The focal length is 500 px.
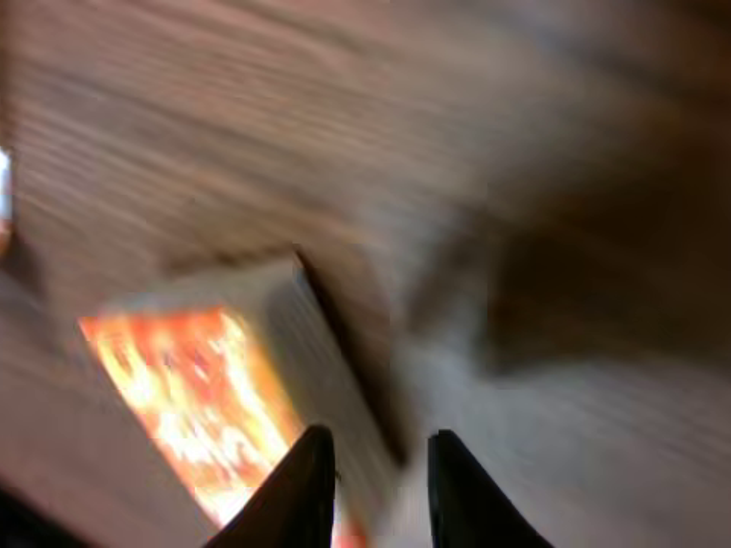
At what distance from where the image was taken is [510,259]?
8.5 cm

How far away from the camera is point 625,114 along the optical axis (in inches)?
2.61

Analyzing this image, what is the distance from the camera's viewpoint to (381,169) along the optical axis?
0.088 meters

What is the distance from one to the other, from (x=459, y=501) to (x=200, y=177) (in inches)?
3.23

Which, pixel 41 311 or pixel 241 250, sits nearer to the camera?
pixel 241 250

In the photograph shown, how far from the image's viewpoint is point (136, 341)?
101 millimetres

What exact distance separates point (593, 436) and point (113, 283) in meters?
0.131

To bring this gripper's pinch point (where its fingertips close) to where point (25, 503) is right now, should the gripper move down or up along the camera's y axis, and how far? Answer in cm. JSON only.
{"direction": "down", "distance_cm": 11.1}

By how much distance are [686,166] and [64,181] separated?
13.8cm

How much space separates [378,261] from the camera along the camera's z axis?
3.87 inches

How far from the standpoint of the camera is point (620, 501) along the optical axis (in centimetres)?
10.3

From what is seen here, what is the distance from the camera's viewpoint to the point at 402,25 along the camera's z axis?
0.073 metres

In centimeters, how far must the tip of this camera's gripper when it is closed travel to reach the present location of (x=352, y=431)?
1.8

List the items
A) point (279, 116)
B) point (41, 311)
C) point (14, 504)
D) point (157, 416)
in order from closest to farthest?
point (279, 116) < point (157, 416) < point (41, 311) < point (14, 504)

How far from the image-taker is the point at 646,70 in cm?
6.3

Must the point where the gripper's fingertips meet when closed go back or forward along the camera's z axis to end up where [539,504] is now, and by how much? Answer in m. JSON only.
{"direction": "forward", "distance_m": 0.020}

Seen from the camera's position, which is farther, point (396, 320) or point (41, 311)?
point (41, 311)

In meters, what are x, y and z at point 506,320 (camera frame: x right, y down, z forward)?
(0.027, 0.009, 0.092)

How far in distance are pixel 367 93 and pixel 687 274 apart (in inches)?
2.28

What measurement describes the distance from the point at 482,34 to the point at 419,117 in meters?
0.016

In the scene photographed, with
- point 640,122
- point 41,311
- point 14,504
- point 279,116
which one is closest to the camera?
point 640,122

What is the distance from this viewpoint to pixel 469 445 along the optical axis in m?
0.115

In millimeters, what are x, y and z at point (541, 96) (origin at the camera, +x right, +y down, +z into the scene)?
(25, -26, 70)

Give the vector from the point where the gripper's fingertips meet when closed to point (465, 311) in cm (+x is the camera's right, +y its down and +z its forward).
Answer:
(1.6, -2.7, 0.1)

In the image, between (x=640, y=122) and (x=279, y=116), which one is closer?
(x=640, y=122)

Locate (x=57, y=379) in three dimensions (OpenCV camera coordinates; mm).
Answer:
(-122, 42, 201)

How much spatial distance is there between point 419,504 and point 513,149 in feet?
0.338
